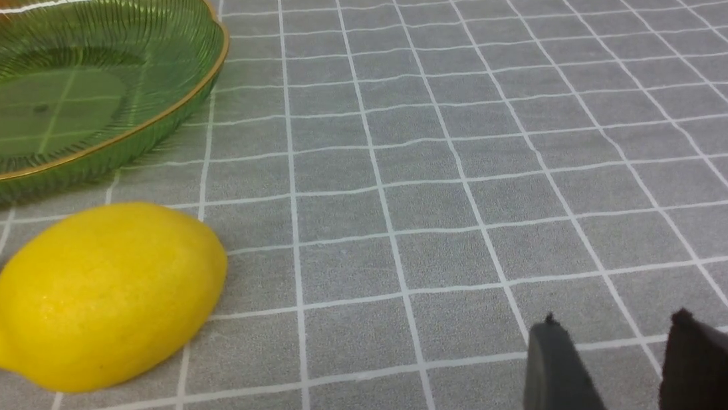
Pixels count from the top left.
1. What's the straight distance from point (177, 51) over to point (290, 66)? (Unit: centimeters)
That's roughly 8.0cm.
2. What's the straight distance from point (10, 178) over to point (84, 85)? (Unit: centimeters)
That's roughly 14.8cm.
3. What's the straight distance from point (700, 289) over to point (92, 15)? (Unit: centimeters)
That's roughly 43.6cm.
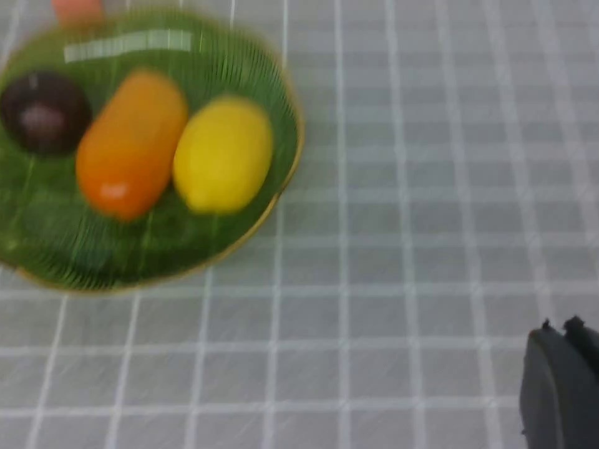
4. What's the straight distance from point (131, 370) over to point (182, 162)? (Unit: centimeters)
That's roughly 14.2cm.
5. What's the straight distance from point (444, 325) over to point (377, 341)? (Unit: centimeters)
That's roughly 4.8cm.
6. What's the straight distance from point (93, 183) over to point (88, 31)? (Unit: centimeters)
That's roughly 15.0cm.
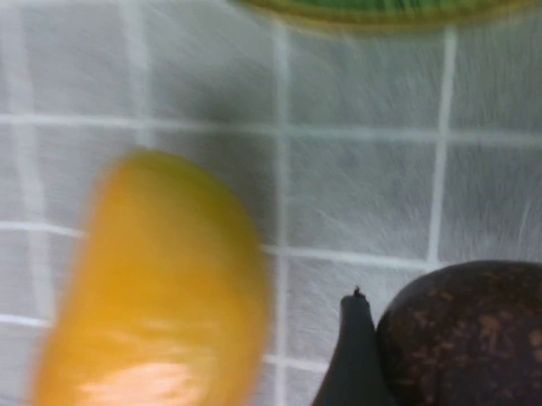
7. What's the straight distance from point (272, 309) over to point (3, 285)? (Unit: centimeters)
That's roughly 10.9cm.
8. What's the straight distance from point (529, 255) over to point (361, 135)? (Unit: centimeters)
That's roughly 6.1cm.
9. What's the straight distance from point (329, 217) over to point (212, 221)? (Unit: centimeters)
That's roughly 4.5cm.
